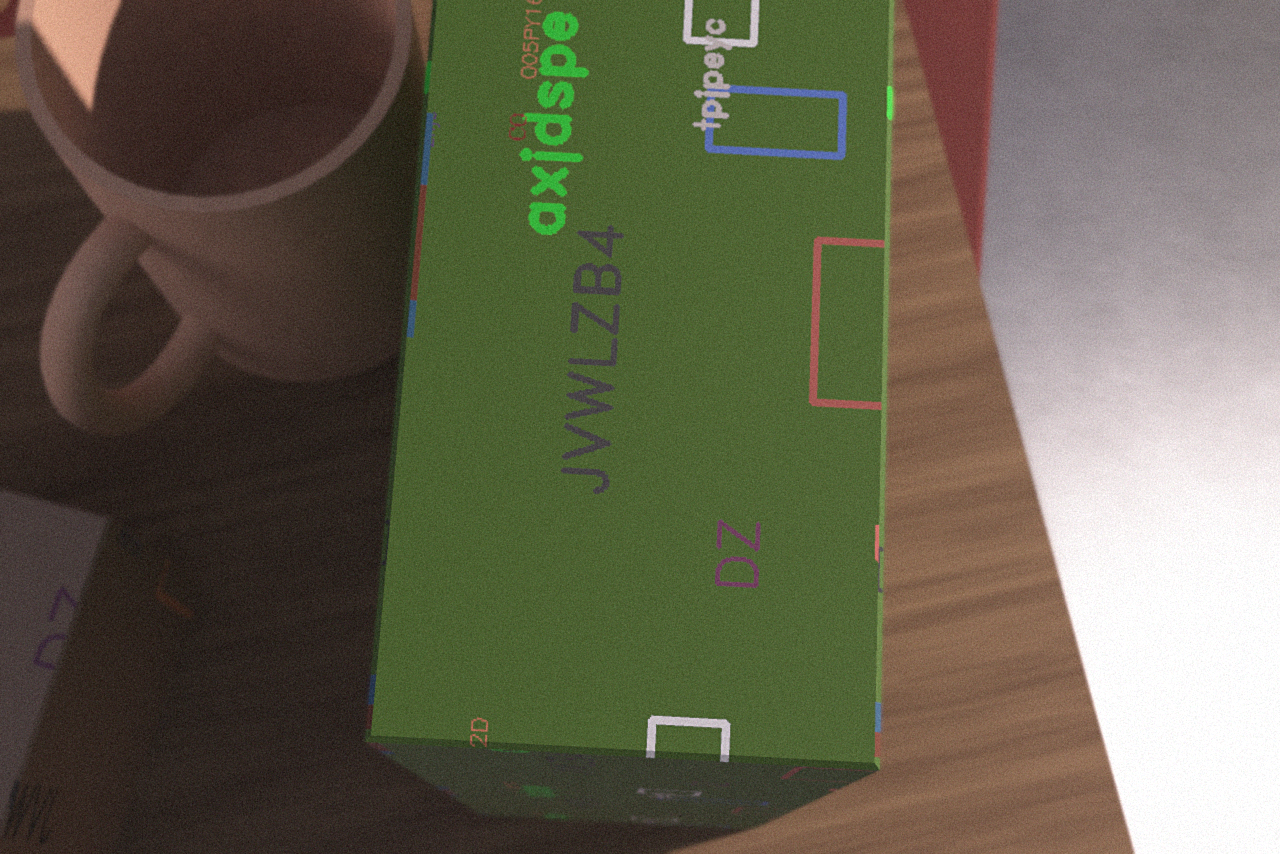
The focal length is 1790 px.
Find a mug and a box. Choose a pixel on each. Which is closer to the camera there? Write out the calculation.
Mug: at (228, 132), depth ≈ 45.4 cm
Box: at (642, 411), depth ≈ 23.0 cm
Comparison: 23.0 < 45.4
Answer: box
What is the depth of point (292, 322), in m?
0.40
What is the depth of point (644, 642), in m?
0.22
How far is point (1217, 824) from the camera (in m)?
1.16
